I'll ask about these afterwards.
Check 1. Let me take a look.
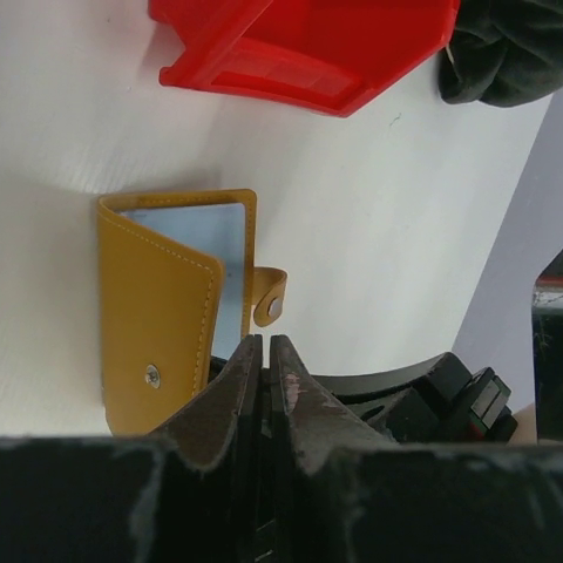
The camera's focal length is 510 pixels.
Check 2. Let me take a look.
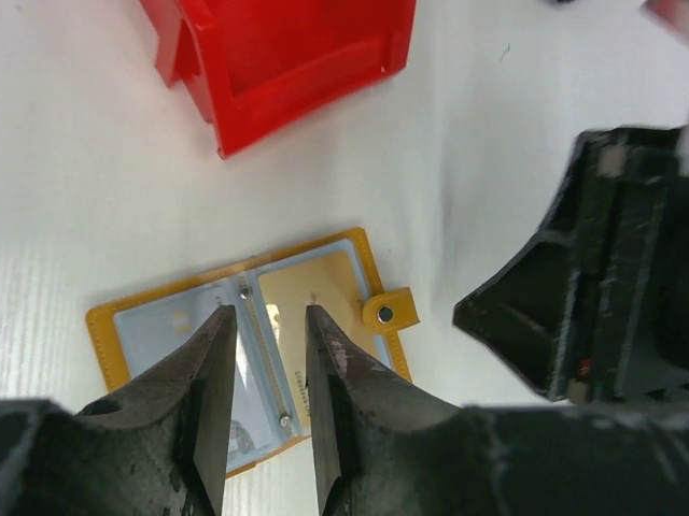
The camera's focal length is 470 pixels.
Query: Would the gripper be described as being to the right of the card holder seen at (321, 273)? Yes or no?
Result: No
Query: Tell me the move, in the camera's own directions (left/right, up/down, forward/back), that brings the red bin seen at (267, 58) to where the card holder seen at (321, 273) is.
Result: Right by 0.030 m, down by 0.122 m and back by 0.004 m
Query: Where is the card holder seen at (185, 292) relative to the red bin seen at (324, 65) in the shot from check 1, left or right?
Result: Left
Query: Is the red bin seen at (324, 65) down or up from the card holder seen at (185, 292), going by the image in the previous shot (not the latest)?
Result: Up
